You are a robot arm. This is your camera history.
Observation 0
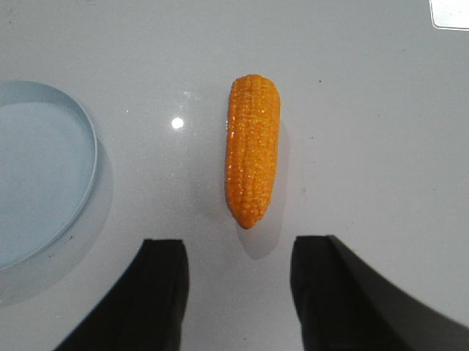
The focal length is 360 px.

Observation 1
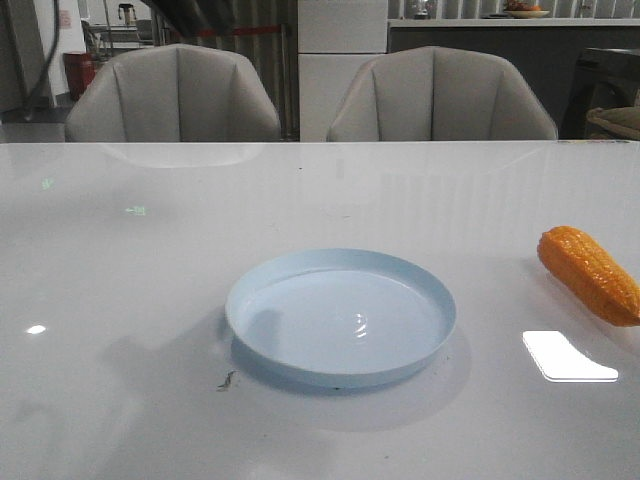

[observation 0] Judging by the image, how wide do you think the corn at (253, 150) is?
4.3 centimetres
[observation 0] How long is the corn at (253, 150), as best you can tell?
13.3 centimetres
